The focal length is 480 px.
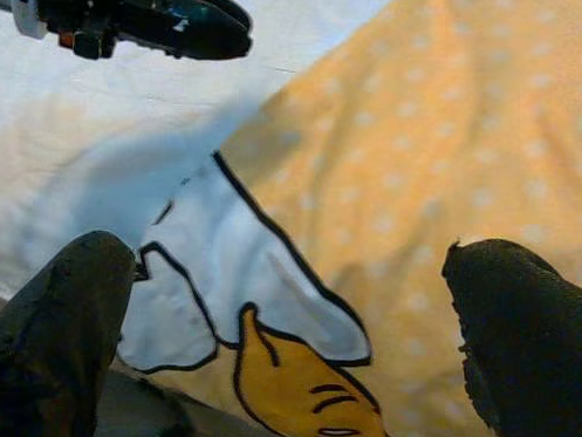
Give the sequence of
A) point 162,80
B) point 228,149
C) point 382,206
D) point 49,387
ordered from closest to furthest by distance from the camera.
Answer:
point 49,387, point 382,206, point 228,149, point 162,80

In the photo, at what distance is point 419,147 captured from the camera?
278 millimetres

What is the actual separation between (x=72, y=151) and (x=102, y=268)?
0.33 m

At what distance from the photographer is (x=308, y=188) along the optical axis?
0.28 meters

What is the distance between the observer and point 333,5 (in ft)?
1.30

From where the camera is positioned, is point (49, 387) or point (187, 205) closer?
point (49, 387)

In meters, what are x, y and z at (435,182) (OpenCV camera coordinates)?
(0.078, -0.020, 0.265)

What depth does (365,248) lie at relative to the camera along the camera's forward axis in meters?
0.26

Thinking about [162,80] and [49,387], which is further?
[162,80]

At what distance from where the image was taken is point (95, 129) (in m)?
0.38

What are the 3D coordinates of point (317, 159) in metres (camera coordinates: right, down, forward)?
(0.015, -0.034, 0.281)

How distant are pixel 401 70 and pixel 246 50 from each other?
0.358 feet

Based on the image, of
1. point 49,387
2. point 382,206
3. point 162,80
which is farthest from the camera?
point 162,80

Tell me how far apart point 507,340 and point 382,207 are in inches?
7.19

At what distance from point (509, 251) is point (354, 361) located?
213 mm

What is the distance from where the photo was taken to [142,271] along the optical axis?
0.33 metres

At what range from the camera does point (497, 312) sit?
8.6 centimetres

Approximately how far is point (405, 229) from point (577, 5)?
16.8 centimetres

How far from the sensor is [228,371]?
337 mm

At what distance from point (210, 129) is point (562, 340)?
300mm

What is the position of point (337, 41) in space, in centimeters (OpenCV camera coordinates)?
(3.5, -13.3, 36.0)

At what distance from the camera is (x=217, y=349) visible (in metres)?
0.33

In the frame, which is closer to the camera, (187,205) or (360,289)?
(360,289)
